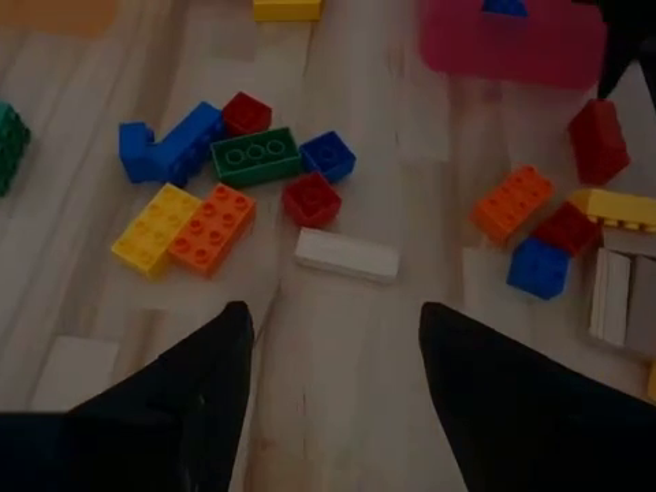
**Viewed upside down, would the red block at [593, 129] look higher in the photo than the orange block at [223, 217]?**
no

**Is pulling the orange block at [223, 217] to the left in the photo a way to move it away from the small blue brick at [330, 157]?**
yes

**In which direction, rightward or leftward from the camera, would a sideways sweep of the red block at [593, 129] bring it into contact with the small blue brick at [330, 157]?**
leftward

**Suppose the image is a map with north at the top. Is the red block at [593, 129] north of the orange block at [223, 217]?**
yes

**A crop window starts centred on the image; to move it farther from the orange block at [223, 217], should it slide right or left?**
right

